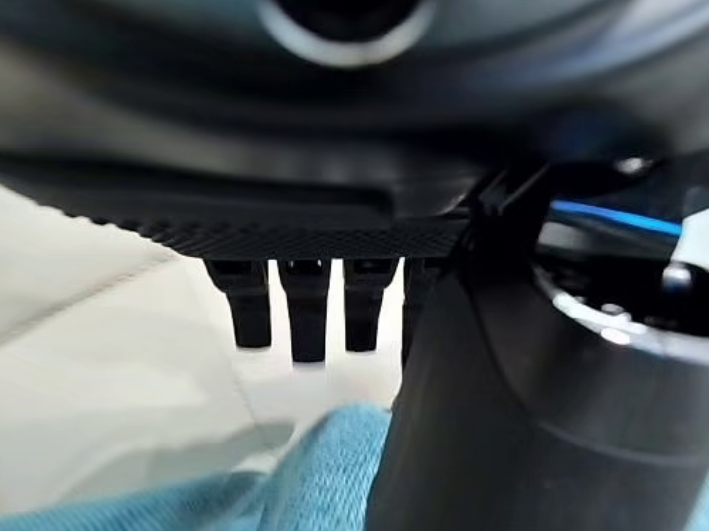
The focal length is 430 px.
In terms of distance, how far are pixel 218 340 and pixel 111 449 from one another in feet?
0.299

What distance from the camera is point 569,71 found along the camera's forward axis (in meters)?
0.051

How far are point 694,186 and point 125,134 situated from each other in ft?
0.253

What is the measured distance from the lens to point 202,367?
0.875ft

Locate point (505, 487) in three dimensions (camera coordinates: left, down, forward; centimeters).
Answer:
(-2.2, 3.2, 6.0)

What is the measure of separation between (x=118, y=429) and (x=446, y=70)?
28.6 centimetres

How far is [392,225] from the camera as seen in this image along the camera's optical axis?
77 millimetres

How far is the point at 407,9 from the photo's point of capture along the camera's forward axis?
0.050m

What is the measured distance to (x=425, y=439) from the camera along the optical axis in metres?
0.069

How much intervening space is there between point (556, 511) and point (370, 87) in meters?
0.061

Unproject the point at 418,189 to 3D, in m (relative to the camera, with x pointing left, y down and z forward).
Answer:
(-0.009, -0.011, 0.065)

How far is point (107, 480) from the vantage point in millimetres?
248

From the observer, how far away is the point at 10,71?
0.171 ft

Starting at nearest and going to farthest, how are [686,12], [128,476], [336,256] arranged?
[686,12]
[336,256]
[128,476]

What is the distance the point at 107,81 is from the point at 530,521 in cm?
8.0

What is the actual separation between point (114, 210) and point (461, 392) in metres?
0.061

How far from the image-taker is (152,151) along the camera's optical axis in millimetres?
59

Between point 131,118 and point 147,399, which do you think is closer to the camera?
point 131,118

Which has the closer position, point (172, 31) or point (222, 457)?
point (172, 31)

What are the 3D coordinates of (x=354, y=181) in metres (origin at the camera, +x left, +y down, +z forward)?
(0.000, -0.012, 0.064)

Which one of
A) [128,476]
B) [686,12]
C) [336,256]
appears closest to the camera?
[686,12]

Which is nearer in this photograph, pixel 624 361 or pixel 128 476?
pixel 624 361

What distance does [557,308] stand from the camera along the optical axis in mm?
55
